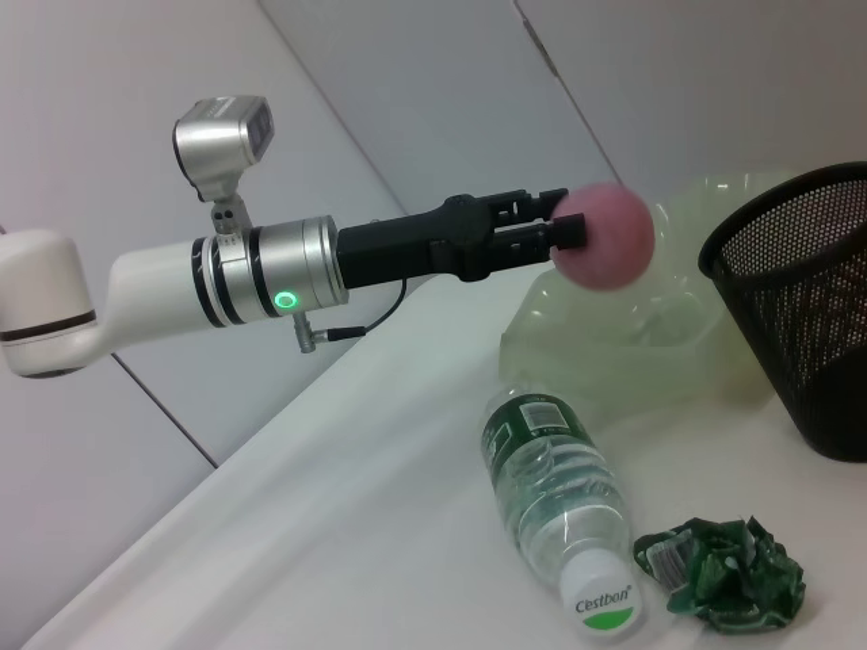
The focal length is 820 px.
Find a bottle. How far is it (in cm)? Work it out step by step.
Pixel: (556, 488)
Edge pixels: (509, 532), (617, 489)
Size in pixels = √((617 − 509)² + (532 − 489)²) = 116 px
Actual size ≈ 5.5 cm
Distance = focal length × actual size ÷ size in pixels = 820 × 5.5 ÷ 116 = 38.9 cm
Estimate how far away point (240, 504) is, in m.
0.759
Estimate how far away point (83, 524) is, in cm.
83.3
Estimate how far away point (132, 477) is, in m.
0.857
